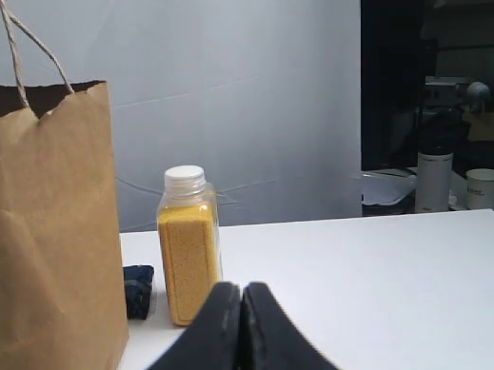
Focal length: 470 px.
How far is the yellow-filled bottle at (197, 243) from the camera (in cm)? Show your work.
Real size ≈ 5.8 cm
Edges: (161, 247), (218, 242)
Size in pixels = √((218 - 161)² + (247 - 242)²) = 57 px
Depth = focal length · real size / size in pixels = 470 · 5.8 / 57 = 47.8 cm
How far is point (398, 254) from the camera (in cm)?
61.7
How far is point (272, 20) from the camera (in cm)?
87.9
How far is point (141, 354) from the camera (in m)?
0.47
